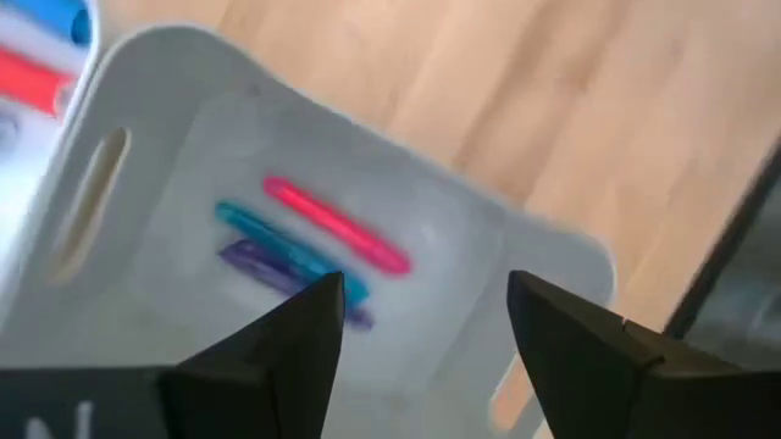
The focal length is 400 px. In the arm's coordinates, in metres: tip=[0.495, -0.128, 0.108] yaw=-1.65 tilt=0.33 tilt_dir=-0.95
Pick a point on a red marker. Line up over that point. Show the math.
Red marker: at (336, 226)
Going straight down, the gripper lands at: (365, 235)
Error right in the picture ≈ -0.016 m
Error up in the picture ≈ 0.006 m
Picture right, in the arm's axes = (cos(yaw), sin(yaw)) = (cos(-1.65), sin(-1.65)) = (-0.079, -0.997)
Picture up, in the arm's axes = (-sin(yaw), cos(yaw)) = (0.997, -0.079)
Move = error right × picture right + error up × picture up = -0.016 × (-0.079, -0.997) + 0.006 × (0.997, -0.079) = (0.007, 0.015) m
Goal = tip + move = (0.495, -0.128) + (0.007, 0.015) = (0.502, -0.113) m
Distance to move = √(0.007² + 0.015²) = 0.017 m
Lined up before moving (within 0.02 m)? 0.017 < 0.02, so yes
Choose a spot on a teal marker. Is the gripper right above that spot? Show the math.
Teal marker: at (275, 239)
Going straight down, the gripper lands at: (365, 235)
Error right in the picture ≈ -0.045 m
Error up in the picture ≈ 0.000 m
Picture right, in the arm's axes = (cos(yaw), sin(yaw)) = (cos(-1.65), sin(-1.65)) = (-0.079, -0.997)
Picture up, in the arm's axes = (-sin(yaw), cos(yaw)) = (0.997, -0.079)
Move = error right × picture right + error up × picture up = -0.045 × (-0.079, -0.997) + 0.000 × (0.997, -0.079) = (0.004, 0.045) m
Goal = tip + move = (0.495, -0.128) + (0.004, 0.045) = (0.499, -0.083) m
Distance to move = √(0.004² + 0.045²) = 0.045 m
Lined up (within 0.02 m)? 0.045 ≥ 0.02, so no
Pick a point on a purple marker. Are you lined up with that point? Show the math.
Purple marker: at (271, 268)
Going straight down, the gripper lands at: (365, 235)
Error right in the picture ≈ -0.048 m
Error up in the picture ≈ -0.015 m
Picture right, in the arm's axes = (cos(yaw), sin(yaw)) = (cos(-1.65), sin(-1.65)) = (-0.079, -0.997)
Picture up, in the arm's axes = (-sin(yaw), cos(yaw)) = (0.997, -0.079)
Move = error right × picture right + error up × picture up = -0.048 × (-0.079, -0.997) + (-0.015) × (0.997, -0.079) = (-0.011, 0.049) m
Goal = tip + move = (0.495, -0.128) + (-0.011, 0.049) = (0.484, -0.079) m
Distance to move = √((-0.011)² + 0.049²) = 0.050 m
Lined up (within 0.02 m)? 0.050 ≥ 0.02, so no
